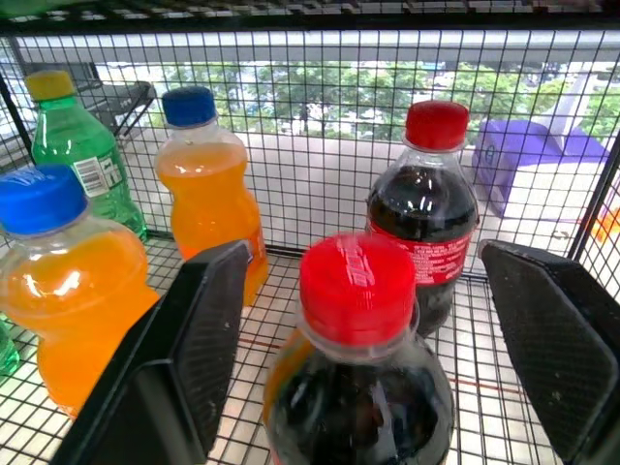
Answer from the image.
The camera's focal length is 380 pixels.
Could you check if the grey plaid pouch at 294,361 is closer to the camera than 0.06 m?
grey plaid pouch not found

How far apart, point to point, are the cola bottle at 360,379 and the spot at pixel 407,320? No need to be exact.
0.02 m

